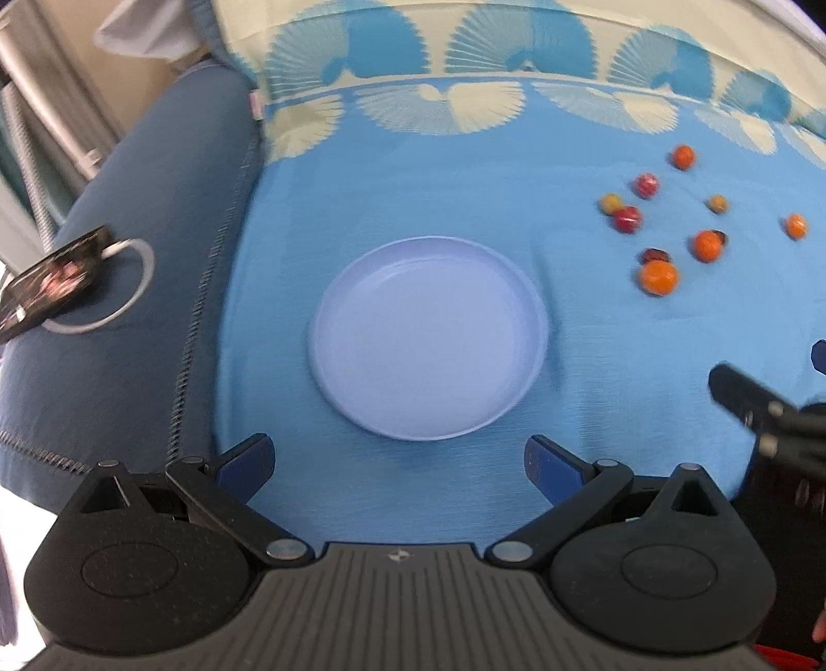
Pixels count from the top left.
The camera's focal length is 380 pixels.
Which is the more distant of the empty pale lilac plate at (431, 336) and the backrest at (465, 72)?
The backrest.
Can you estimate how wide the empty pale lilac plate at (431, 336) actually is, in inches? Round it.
8 in.
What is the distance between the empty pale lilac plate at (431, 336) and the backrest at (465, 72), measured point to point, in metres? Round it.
0.48 m.
